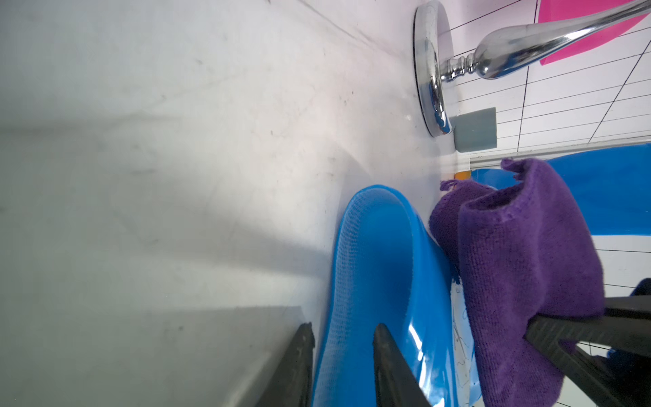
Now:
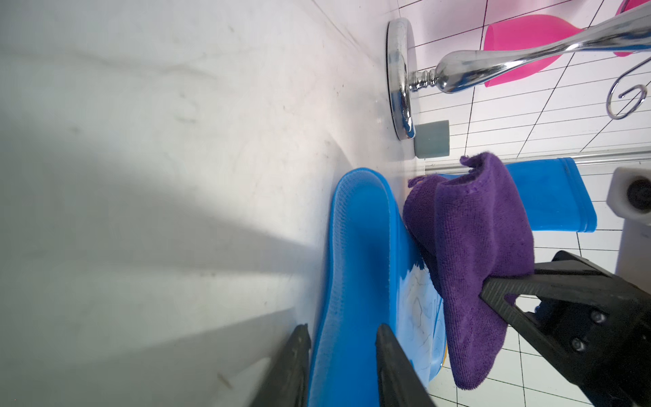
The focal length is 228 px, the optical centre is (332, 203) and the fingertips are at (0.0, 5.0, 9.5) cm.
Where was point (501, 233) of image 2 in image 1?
[553, 266]
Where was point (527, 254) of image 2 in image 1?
[593, 291]
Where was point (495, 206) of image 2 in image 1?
[542, 231]
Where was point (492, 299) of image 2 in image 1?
[541, 343]
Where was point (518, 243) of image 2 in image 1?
[579, 276]
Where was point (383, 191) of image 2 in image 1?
[403, 210]
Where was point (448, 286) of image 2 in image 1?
[477, 329]
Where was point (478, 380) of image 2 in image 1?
out of view
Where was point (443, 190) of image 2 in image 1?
[467, 216]
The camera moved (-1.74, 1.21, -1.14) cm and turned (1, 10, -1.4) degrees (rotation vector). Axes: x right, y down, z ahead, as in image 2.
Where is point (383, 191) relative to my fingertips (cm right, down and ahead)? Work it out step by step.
Same point in image 1: (403, 210)
Lens distortion: small
Without the rotation = (403, 210) rotated by (-1, -10, 1.4) degrees = (361, 215)
Shift in y = 215 - 191 = 24 px
Pixels from centre = 215 - 203 = 12 px
Depth = (focal length * move down - pixels from centre * move ahead) / shift = (228 * 1.21 - 12 * (-1.14)) / 24 = (275.88 - (-13.68)) / 24 = 289.56 / 24 = 12.1 cm
Right of the camera = (x - centre x) * depth / focal length = (383 - 332) * 12.1 / 228 = 2.7 cm
Down from the camera = (y - centre y) * depth / focal length = (191 - 203) * 12.1 / 228 = -0.6 cm
Offset = (right, down, depth) - fingertips = (2.7, -0.6, 12.1) - (0.0, 5.0, 9.5) = (2.7, -5.6, 2.6) cm
Would the fingertips close on that exact spot? no
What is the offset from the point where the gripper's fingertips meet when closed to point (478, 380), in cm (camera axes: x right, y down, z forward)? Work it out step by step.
Same point in image 1: out of view, so can't triangulate
Depth ≈ 16.1 cm
Right of the camera ≈ 10.3 cm
Down from the camera ≈ 11.7 cm
Offset = (right, down, depth) - fingertips = (10.3, 11.7, 16.1) - (0.0, 5.0, 9.5) = (10.3, 6.7, 6.6) cm
Would the fingertips close on that exact spot? no
